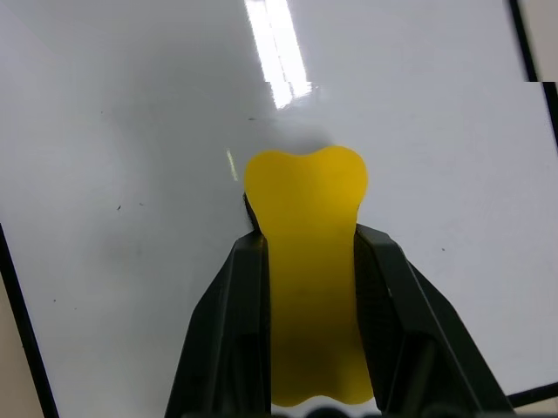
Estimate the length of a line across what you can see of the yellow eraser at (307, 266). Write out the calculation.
Real size: about 6.1 cm
Opposite edges: (305, 155), (311, 398)
Size in the image = sqrt((311 - 305)^2 + (398 - 155)^2) = 243 px
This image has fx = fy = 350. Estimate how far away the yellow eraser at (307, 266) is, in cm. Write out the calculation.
Distance from the camera = focal length * real size / size in the image = 350 * 6.1 / 243 = 8.8 cm
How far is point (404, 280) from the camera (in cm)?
6.8
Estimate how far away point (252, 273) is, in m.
0.072
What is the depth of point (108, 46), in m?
0.109
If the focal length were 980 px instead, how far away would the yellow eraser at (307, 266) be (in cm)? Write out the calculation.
Distance from the camera = focal length * real size / size in the image = 980 * 6.1 / 243 = 24.6 cm
